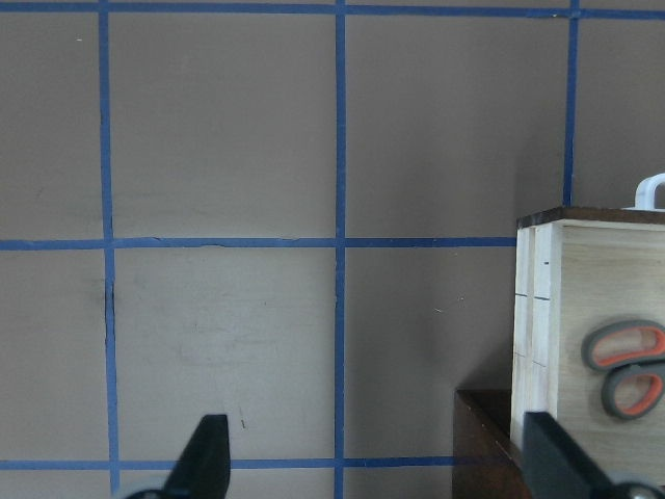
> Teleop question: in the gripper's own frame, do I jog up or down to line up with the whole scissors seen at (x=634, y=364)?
Shift down.
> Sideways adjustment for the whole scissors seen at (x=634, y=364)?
About 232 millimeters right.
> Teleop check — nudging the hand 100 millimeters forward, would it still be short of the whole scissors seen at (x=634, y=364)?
yes
